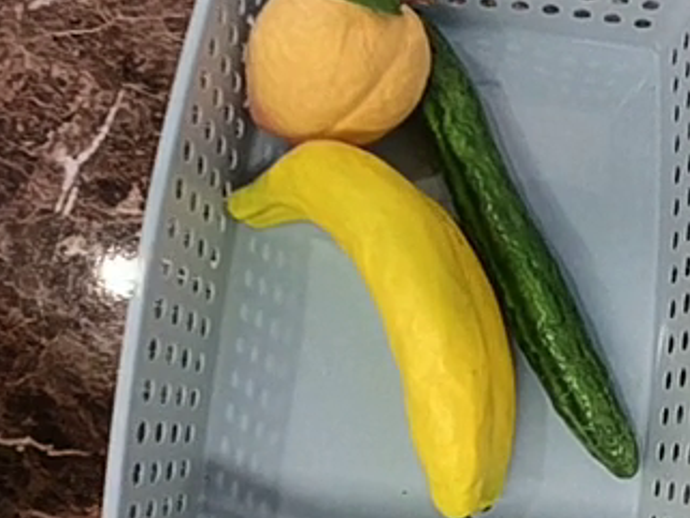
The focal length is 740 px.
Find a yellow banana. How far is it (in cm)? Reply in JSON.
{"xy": [418, 265], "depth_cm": 25.2}
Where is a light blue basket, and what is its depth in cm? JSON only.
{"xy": [265, 491], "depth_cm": 30.1}
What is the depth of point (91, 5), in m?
0.36
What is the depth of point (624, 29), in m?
0.33
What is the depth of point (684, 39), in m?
0.31
